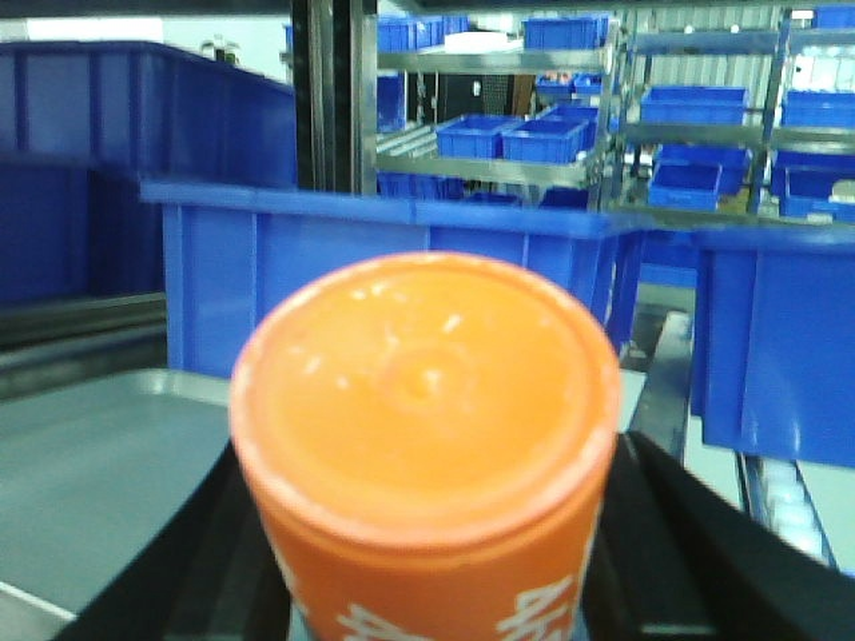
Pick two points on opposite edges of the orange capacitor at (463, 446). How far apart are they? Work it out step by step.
Physical size ~ 4.3 cm
Opposite edges: (235, 446), (616, 446)
Size in the image = 616 - 235 = 381 px
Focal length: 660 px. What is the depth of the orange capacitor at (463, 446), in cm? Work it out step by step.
Distance = focal length * physical size / size in the image = 660 * 4.3 / 381 = 7.4 cm
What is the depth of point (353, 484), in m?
0.071
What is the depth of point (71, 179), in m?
0.771
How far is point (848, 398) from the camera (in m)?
0.451
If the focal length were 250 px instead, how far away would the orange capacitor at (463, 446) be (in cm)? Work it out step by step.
Distance = focal length * physical size / size in the image = 250 * 4.3 / 381 = 2.8 cm
